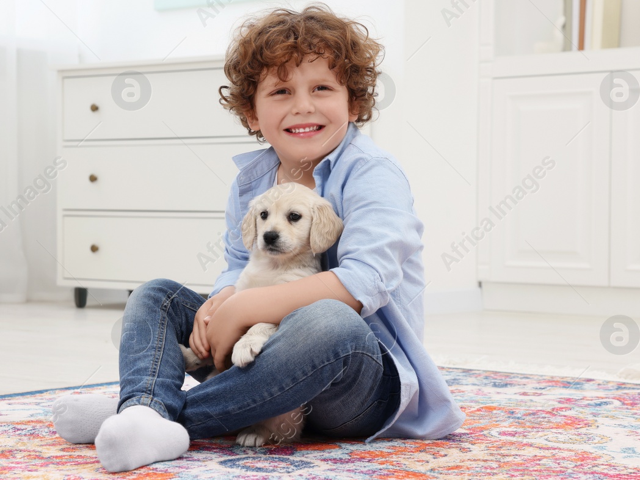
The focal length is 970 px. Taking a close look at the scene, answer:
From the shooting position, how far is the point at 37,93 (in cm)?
396

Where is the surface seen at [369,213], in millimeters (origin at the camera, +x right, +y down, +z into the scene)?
(64, -35, 1282)

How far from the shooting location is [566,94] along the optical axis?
3651 mm

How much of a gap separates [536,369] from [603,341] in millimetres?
682

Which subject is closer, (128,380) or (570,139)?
(128,380)

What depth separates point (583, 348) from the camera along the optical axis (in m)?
2.65

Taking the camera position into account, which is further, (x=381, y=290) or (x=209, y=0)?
(x=209, y=0)

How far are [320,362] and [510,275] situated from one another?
2.66 meters

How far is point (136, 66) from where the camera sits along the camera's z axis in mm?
3395

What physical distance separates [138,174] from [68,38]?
98 cm

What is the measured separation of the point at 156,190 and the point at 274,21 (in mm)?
2043

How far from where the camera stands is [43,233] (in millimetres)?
4021

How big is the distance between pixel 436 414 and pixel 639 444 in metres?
0.29

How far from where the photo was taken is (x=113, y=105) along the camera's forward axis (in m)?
3.48

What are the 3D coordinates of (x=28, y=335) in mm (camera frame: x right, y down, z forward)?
(-830, 273, 2722)

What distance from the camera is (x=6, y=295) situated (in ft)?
12.5

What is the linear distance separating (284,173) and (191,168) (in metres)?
1.90

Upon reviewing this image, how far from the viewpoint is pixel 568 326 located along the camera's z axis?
3.24 meters

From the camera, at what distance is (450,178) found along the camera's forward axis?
364 cm

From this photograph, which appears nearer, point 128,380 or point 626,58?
point 128,380

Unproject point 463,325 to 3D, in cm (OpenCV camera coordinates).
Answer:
(46, 28, 319)
